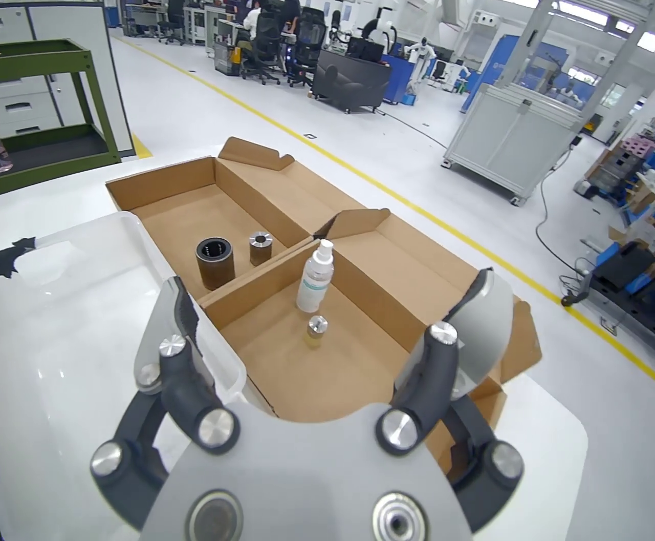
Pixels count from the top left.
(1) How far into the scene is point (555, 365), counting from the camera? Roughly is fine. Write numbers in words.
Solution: one hundred thirteen centimetres
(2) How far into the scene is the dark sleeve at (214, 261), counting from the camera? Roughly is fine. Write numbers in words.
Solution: thirty-four centimetres
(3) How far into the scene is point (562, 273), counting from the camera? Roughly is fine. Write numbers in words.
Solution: one hundred seventy-three centimetres
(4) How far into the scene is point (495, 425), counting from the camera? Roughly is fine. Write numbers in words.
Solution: twenty-six centimetres
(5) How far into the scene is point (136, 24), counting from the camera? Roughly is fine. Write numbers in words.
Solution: four hundred thirty-three centimetres
